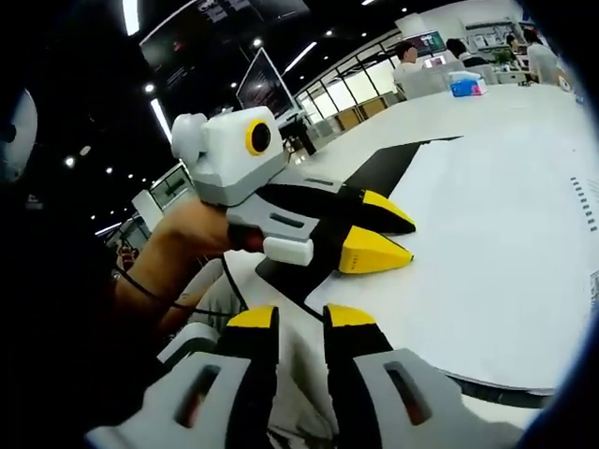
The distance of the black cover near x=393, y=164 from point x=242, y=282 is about 262 millimetres.
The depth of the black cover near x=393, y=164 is 260 millimetres.
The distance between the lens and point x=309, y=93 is 5002 millimetres.
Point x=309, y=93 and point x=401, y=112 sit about 5603 millimetres from each other.
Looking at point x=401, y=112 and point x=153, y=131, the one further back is point x=153, y=131.
